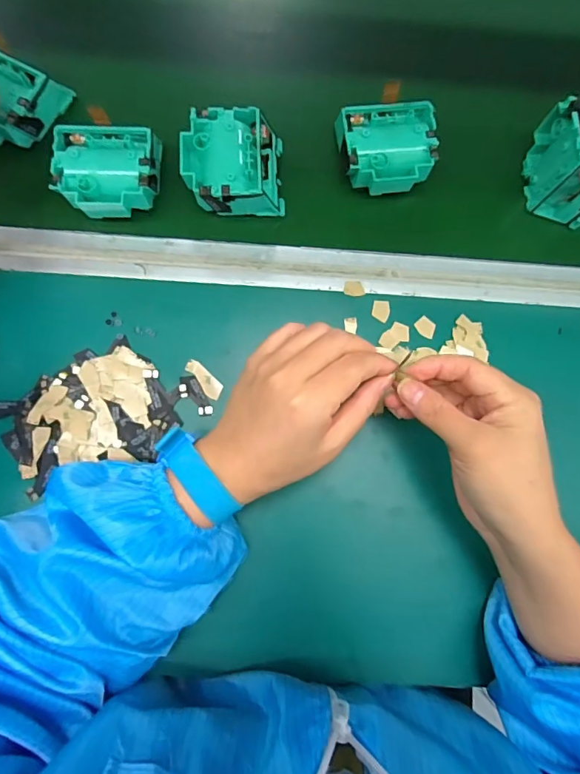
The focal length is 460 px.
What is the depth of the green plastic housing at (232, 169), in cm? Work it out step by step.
Edges: (234, 106), (234, 215)
Physical span ≈ 8.9 cm
Apparent span = 215 − 106 = 109 px
Distance = focal length × physical span ÷ apparent span = 460 × 8.9 ÷ 109 = 37.6 cm
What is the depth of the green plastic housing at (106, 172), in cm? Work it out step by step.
Edges: (49, 171), (160, 171)
Physical span ≈ 9.0 cm
Apparent span = 160 − 49 = 111 px
Distance = focal length × physical span ÷ apparent span = 460 × 9.0 ÷ 111 = 37.3 cm
